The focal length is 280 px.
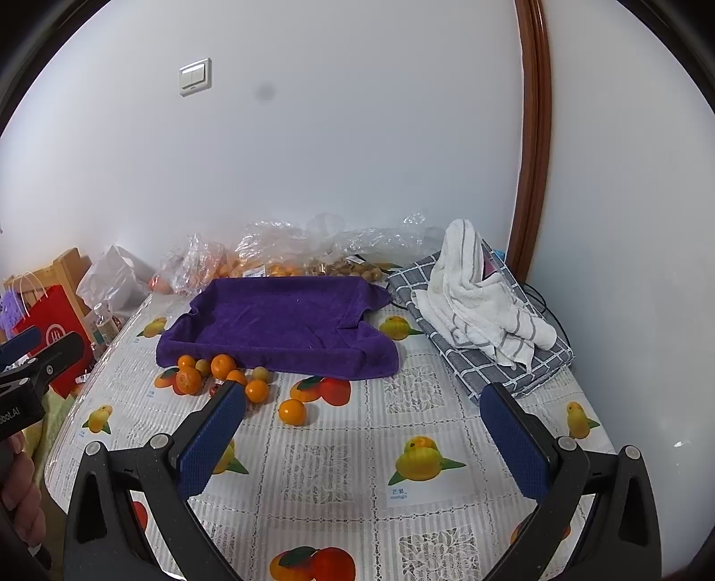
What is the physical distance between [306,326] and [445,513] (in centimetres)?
35.5

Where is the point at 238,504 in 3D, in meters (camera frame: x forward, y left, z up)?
(0.217, 0.135, -0.217)

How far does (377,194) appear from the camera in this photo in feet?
1.932

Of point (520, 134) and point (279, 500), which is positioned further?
point (520, 134)

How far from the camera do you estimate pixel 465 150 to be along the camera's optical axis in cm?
52.7

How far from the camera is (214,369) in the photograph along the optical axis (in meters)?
0.350

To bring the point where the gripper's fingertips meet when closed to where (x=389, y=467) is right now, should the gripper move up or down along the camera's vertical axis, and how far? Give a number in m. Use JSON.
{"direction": "down", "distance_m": 0.144}

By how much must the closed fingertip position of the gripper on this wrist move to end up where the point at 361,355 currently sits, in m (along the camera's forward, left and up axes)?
(0.243, 0.003, -0.033)

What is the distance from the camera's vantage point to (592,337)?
392 millimetres

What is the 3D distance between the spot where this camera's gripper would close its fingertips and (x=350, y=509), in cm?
19.8

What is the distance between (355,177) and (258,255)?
27.9cm

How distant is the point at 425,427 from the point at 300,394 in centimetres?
17.0

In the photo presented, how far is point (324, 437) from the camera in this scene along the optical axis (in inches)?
11.87

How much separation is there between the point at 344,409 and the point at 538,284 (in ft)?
1.846

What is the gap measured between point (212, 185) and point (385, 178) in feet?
1.374

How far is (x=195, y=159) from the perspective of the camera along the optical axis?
0.514 meters

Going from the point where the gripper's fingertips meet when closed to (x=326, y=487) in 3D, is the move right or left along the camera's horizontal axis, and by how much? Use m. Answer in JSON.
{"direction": "left", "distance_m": 0.040}

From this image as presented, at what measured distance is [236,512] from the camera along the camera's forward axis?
209 millimetres

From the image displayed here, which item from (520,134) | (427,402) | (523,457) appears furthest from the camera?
(520,134)

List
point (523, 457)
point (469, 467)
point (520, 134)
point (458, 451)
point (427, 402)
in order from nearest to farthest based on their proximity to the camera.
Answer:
point (523, 457), point (469, 467), point (458, 451), point (427, 402), point (520, 134)

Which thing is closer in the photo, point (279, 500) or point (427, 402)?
point (279, 500)

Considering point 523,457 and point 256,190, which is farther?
point 256,190

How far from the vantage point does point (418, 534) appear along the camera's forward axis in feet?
0.648

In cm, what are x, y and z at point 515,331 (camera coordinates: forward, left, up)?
(36.3, -22.6, -4.0)

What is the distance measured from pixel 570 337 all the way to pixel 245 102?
87.9cm

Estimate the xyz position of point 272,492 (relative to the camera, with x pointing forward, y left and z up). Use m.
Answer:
(0.236, 0.098, -0.204)

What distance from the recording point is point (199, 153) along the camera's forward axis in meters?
0.507
